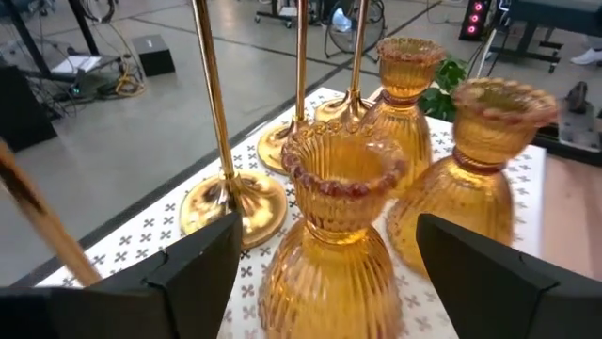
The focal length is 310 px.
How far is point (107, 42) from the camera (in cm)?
317.3
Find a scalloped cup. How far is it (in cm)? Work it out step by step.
Pixel: (504, 108)
Edges: (505, 80), (505, 161)
Apparent size = 161 - 80 = 81 px
True size ≈ 3.6 cm
Distance = focal length × true size / apparent size = 310 × 3.6 / 81 = 13.8 cm
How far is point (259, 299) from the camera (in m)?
0.146
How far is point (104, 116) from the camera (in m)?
2.256
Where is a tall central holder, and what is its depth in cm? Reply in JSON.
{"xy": [350, 107], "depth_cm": 26.7}
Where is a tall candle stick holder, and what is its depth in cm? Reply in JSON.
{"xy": [87, 271], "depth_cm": 9.8}
